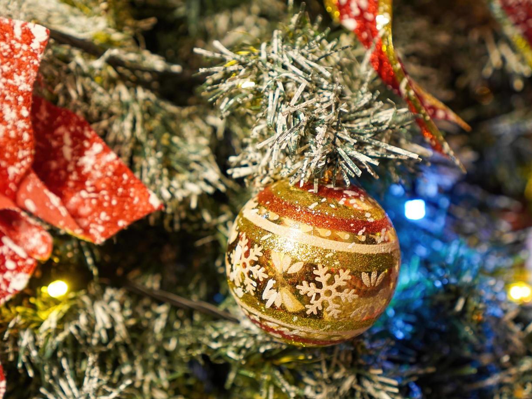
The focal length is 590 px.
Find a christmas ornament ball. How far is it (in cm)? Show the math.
Location: (312, 262)
Edge pixels: (227, 253), (397, 271)
Span in the image = √((397 - 227)² + (271 - 253)²) = 171 px
Actual span ≈ 7.0 cm
Depth = focal length × actual span / span in the image = 590 × 7.0 / 171 = 24.2 cm
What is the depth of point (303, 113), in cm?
24.9
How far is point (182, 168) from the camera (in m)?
0.322
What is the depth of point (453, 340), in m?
0.346
